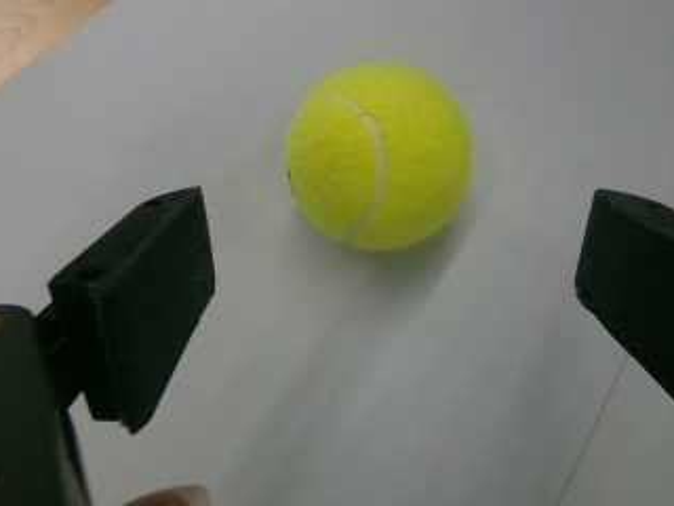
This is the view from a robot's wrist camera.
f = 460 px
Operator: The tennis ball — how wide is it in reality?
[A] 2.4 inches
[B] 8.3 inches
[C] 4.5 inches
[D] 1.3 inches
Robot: A
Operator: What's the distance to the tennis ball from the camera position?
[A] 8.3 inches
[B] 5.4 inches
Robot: B
